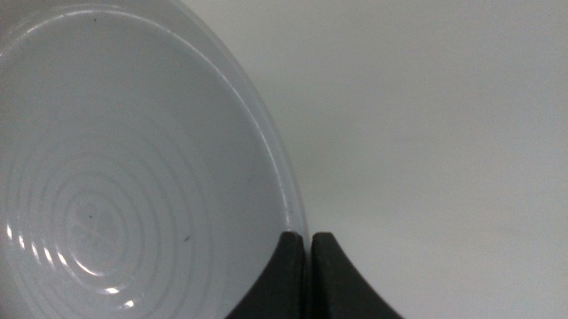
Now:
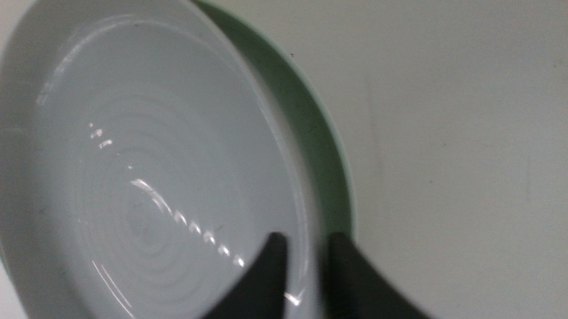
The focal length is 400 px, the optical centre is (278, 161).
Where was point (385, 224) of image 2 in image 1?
hidden
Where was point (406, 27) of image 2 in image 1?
[283, 116]
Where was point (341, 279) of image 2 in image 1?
on the gripper
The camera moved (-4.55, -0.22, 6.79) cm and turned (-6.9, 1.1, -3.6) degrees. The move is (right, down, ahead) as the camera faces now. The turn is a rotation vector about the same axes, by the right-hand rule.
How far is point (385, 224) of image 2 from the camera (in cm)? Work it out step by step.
Match in image 1: hidden, so can't triangulate
Estimated depth: about 15.6 cm
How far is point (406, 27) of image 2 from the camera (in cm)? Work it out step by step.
Match in image 1: (283, 116)
Lens distortion: small
Without the rotation = (283, 116) rotated by (6.9, -1.1, 3.6) degrees = (280, 67)
Parallax in x = 280 - 406 = -126 px
Pixels from centre = 280 - 278 = 2 px
Depth = (focal length * move right - pixels from centre * move ahead) / parallax = (400 * (-4.55) - 2 * 6.79) / (-126) = (-1820 - 13.58) / (-126) = -1833.58 / (-126) = 14.6 cm
